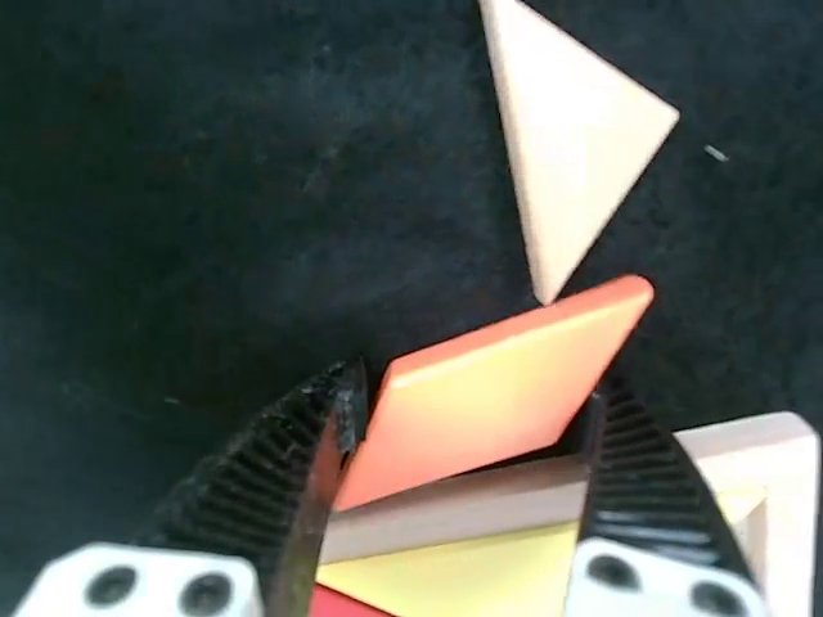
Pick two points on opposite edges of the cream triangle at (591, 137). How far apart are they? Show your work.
Real size: about 2.7 cm
Edges: (508, 153), (676, 121)
Size in pixels = sqrt((676 - 508)^2 + (153 - 121)^2) = 171 px
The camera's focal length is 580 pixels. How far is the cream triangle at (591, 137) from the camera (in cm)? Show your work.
Distance = focal length * real size / size in pixels = 580 * 2.7 / 171 = 9.2 cm
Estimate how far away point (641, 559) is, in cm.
7.8
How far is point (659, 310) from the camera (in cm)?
10.9
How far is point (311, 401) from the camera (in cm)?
11.0
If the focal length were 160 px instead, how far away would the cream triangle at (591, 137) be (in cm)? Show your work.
Distance = focal length * real size / size in pixels = 160 * 2.7 / 171 = 2.5 cm
